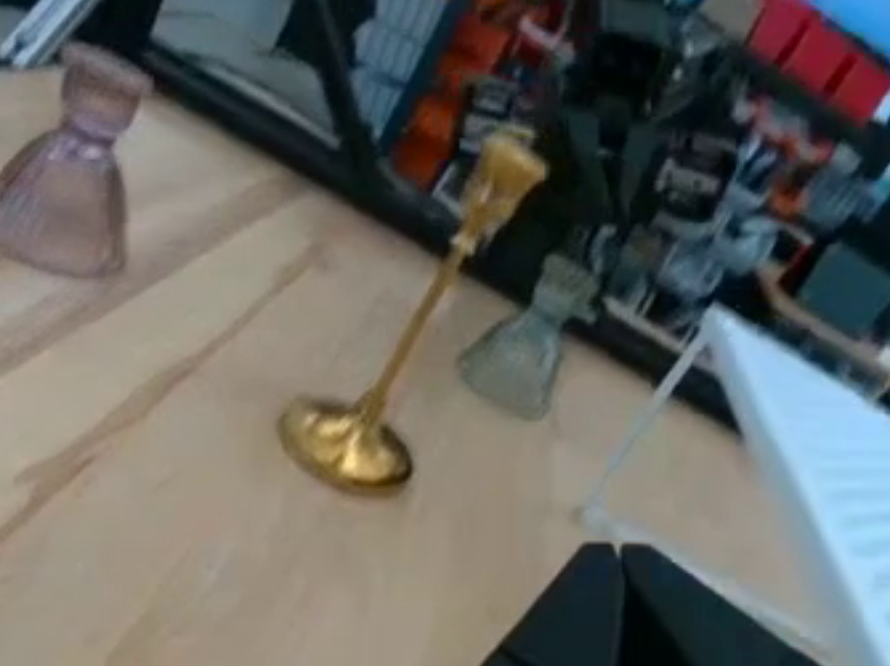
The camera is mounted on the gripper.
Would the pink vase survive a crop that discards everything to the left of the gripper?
no

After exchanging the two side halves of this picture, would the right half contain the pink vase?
yes

